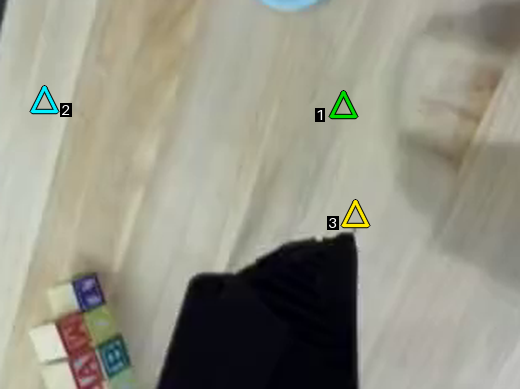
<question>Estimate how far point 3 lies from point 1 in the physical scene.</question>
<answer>Roughly 0.081 metres in a straight line.</answer>
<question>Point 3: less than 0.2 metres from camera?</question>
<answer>no</answer>
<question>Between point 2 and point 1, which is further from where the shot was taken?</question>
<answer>Point 2 is the farther one.</answer>
